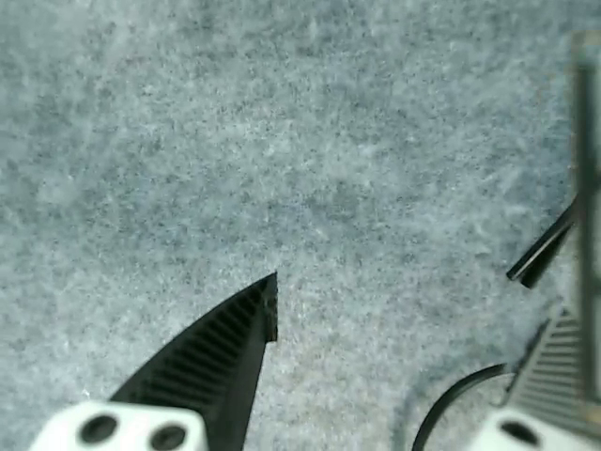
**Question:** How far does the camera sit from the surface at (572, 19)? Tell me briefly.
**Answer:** 125mm or so.

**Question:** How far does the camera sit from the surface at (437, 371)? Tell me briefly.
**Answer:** 151mm or so.

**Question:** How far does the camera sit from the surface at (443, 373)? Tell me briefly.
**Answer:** 151mm or so.

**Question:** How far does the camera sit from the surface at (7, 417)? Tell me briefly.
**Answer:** 167mm or so.

